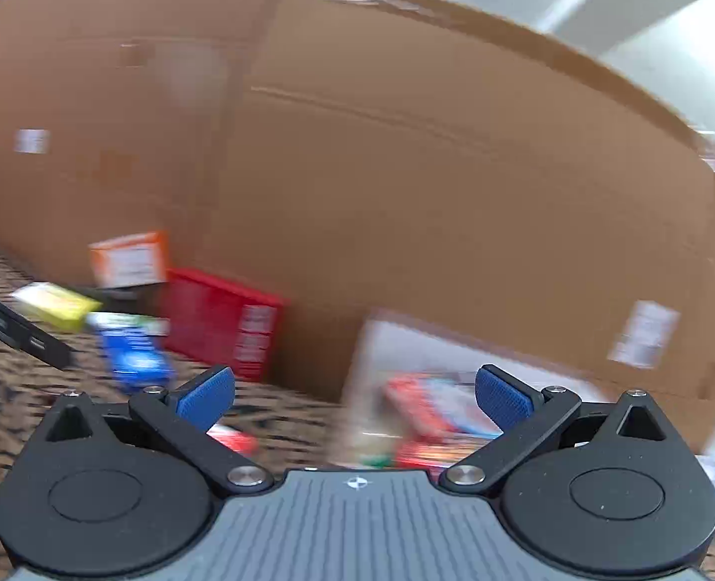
Query: Compare the depth of the surface at <441, 428> and the surface at <149, 21>; which is closer to the camera?
Result: That would be the surface at <441, 428>.
Query: Compare the depth of the surface at <604, 297> and the surface at <224, 426>; which is closer to the camera?
Result: That would be the surface at <224, 426>.
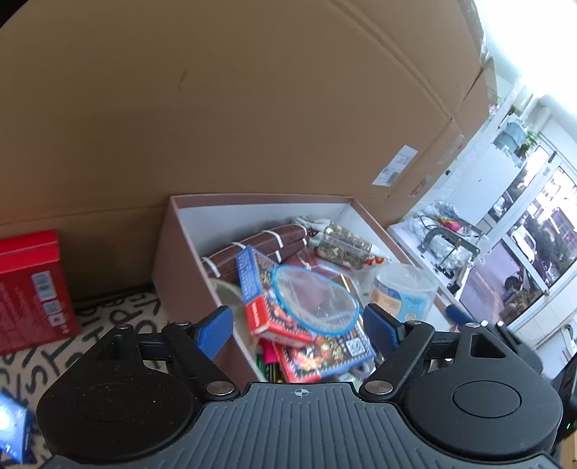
Query: Compare the depth of the surface at <379, 94> and the surface at <512, 190>; which is closer to the camera?
Result: That would be the surface at <379, 94>.
Query: Compare the depth of the surface at <141, 321> and the surface at <323, 200>; which is closer to the camera?
Result: That would be the surface at <141, 321>.
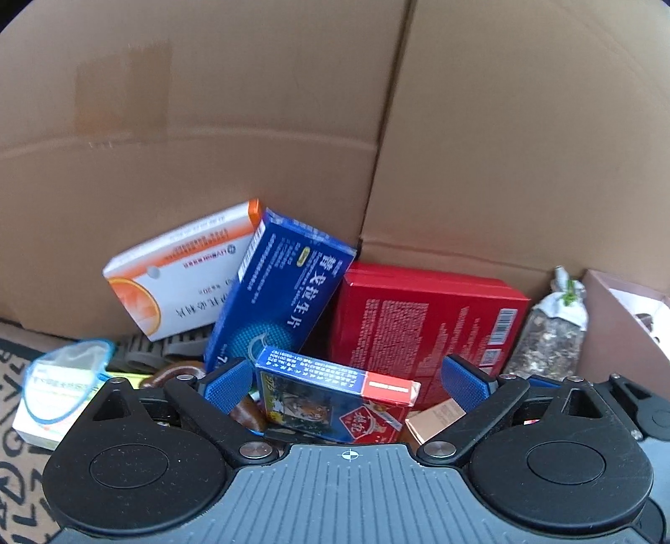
Query: Compare the depth of the surface at <242, 407> and the surface at <468, 493>; which is closer to the camera?
Result: That would be the surface at <468, 493>.
